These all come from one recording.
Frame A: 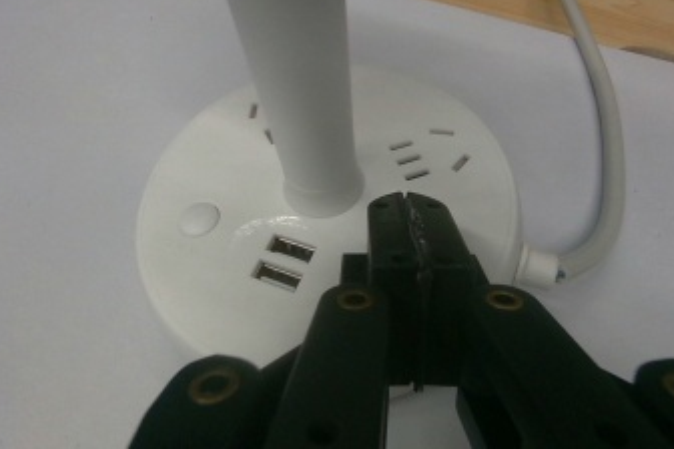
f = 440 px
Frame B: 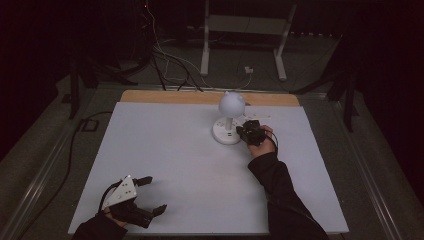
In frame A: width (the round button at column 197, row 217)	0.012 metres
